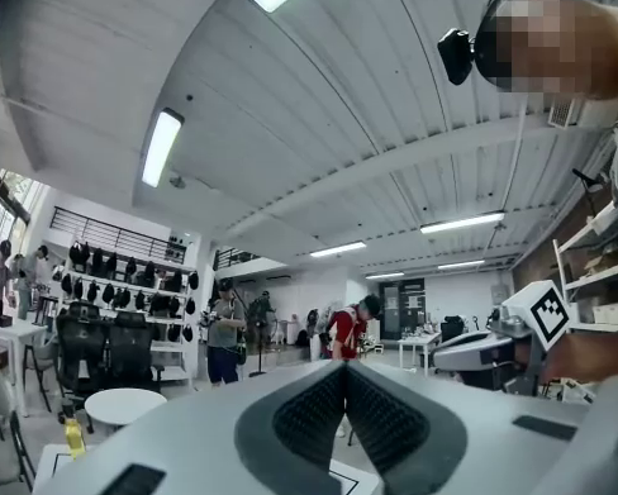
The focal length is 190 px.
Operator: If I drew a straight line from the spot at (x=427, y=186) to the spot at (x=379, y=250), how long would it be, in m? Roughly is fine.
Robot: 2.4 m
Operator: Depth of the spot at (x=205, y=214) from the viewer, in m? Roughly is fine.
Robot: 3.4 m
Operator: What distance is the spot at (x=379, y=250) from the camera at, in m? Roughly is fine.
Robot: 4.4 m
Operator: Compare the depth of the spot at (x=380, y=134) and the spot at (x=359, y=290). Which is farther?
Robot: the spot at (x=359, y=290)
